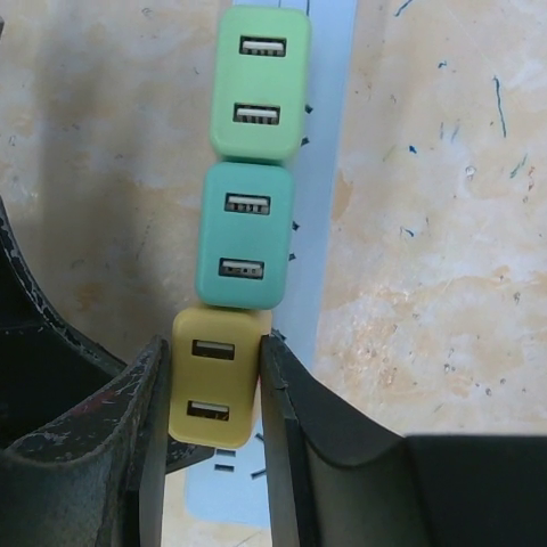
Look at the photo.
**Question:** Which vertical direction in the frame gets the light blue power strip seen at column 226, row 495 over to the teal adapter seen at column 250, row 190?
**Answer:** up

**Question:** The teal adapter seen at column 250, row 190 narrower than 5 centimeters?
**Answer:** yes

